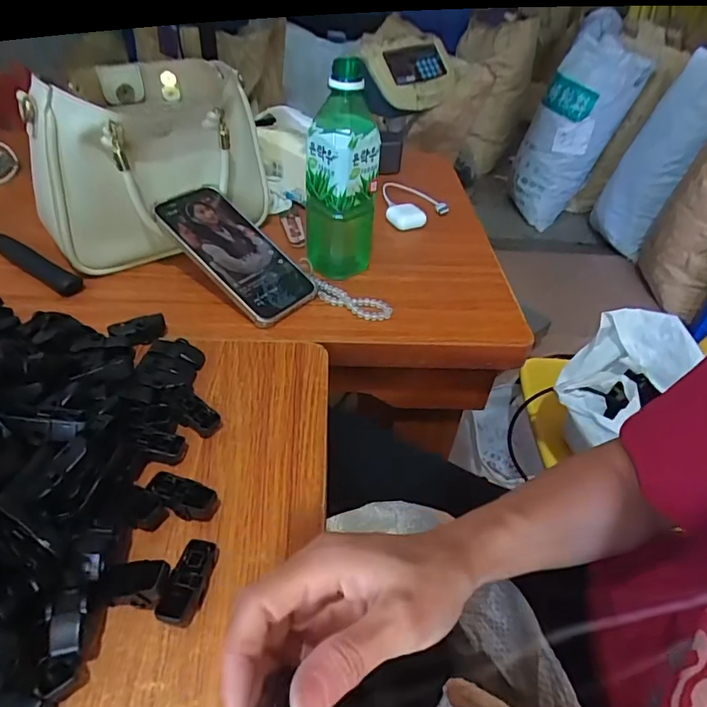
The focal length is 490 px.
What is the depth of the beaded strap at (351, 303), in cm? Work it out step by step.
Edge pixels: (316, 289), (391, 316)
Real size ≈ 8.1 cm
Size in the image = √((391 − 316)² + (316 − 289)²) = 80 px
Distance from the camera = focal length × real size / size in the image = 490 × 8.1 / 80 = 49.6 cm
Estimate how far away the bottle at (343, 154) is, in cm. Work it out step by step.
Edge pixels: (347, 56), (337, 279)
Real size ≈ 22.8 cm
Size in the image = √((347 − 337)² + (279 − 56)²) = 223 px
Distance from the camera = focal length × real size / size in the image = 490 × 22.8 / 223 = 50.1 cm
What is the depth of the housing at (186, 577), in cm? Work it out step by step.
Edge pixels: (206, 540), (170, 624)
Real size ≈ 5.2 cm
Size in the image = √((206 − 170)² + (624 − 540)²) = 91 px
Distance from the camera = focal length × real size / size in the image = 490 × 5.2 / 91 = 28.0 cm
